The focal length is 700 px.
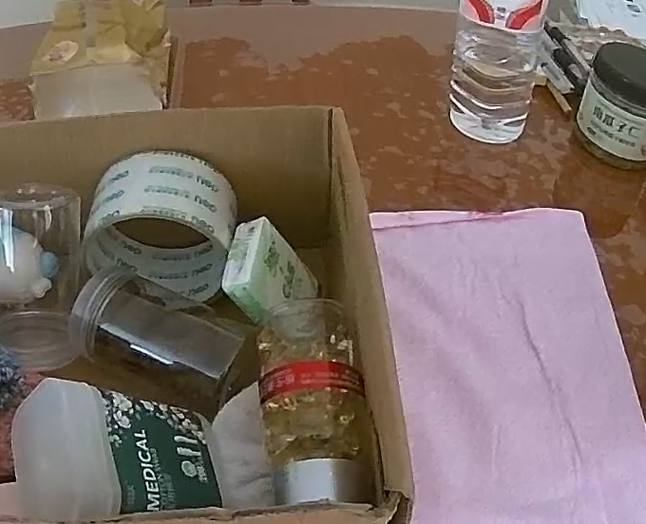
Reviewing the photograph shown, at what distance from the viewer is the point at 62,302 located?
34.2cm

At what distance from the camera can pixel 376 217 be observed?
45.6 cm

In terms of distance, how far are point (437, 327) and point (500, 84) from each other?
19.7 centimetres

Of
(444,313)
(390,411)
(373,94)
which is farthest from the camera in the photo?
(373,94)

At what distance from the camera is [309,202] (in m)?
0.404

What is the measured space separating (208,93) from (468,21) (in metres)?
0.211

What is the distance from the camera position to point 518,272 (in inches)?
17.09

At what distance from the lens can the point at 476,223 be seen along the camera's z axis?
460 millimetres

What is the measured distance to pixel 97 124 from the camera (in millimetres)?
353

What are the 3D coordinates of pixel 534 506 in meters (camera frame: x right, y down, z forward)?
(0.109, 0.117, 0.329)

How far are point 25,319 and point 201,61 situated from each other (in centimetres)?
32.7

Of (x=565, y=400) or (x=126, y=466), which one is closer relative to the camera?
(x=126, y=466)

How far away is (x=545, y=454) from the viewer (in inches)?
13.75

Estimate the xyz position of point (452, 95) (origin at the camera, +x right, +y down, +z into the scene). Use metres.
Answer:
(0.099, -0.128, 0.521)

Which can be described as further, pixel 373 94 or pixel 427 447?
pixel 373 94

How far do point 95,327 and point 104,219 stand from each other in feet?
0.179

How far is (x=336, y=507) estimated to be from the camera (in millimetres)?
217

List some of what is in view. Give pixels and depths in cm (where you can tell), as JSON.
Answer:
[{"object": "cloth strip", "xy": [494, 395], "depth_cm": 37.2}, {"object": "water bottle", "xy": [501, 13]}]
